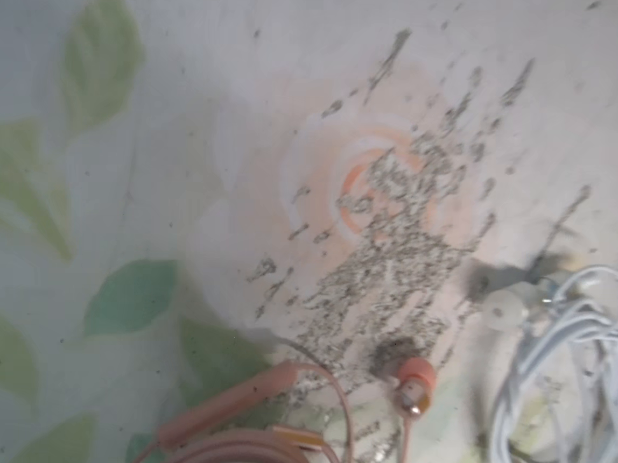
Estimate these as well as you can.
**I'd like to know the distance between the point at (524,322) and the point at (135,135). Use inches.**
5.0 inches.

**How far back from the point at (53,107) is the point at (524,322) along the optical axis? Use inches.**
1.1 inches.

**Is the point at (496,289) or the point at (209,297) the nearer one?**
The point at (209,297).

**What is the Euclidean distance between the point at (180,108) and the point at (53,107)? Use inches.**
1.1 inches.

